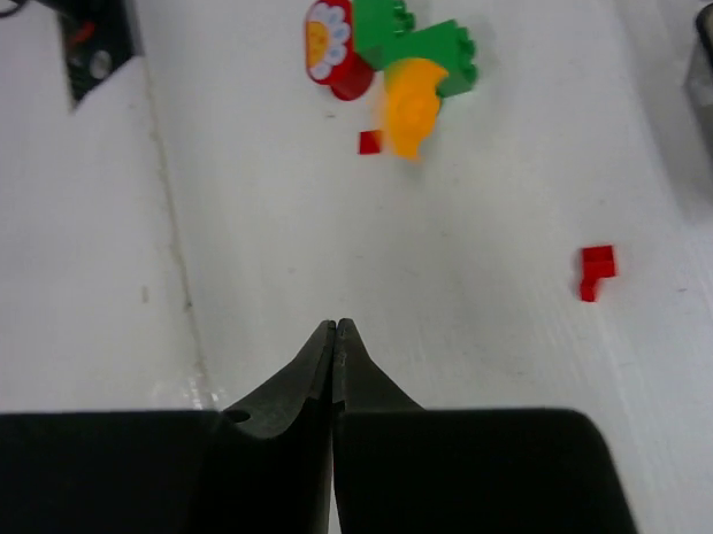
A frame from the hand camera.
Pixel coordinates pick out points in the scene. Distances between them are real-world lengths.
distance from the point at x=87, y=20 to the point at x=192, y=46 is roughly 17.0 cm
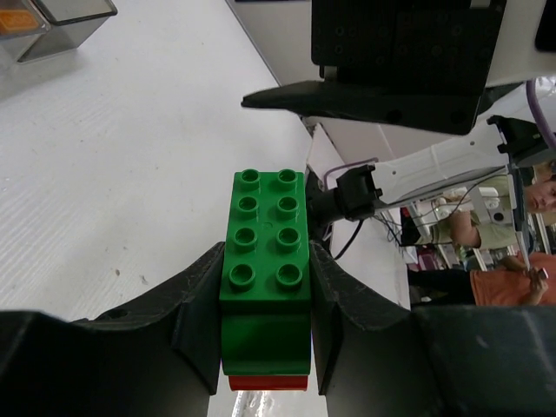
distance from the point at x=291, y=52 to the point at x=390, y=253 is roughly 66.4 cm
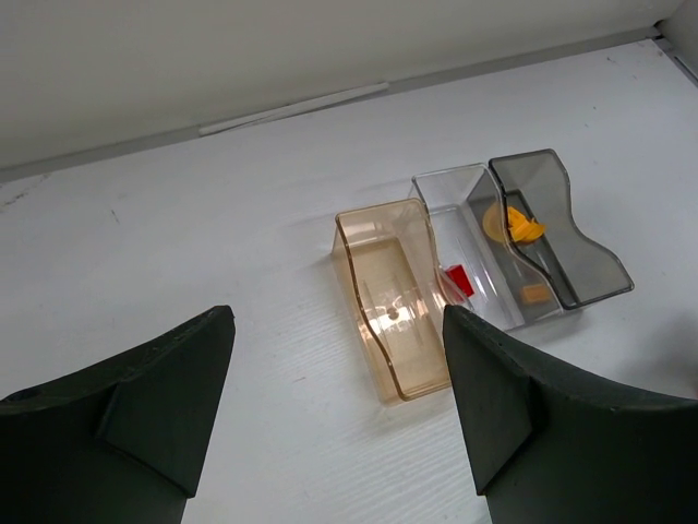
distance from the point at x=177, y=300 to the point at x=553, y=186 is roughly 38.4 cm
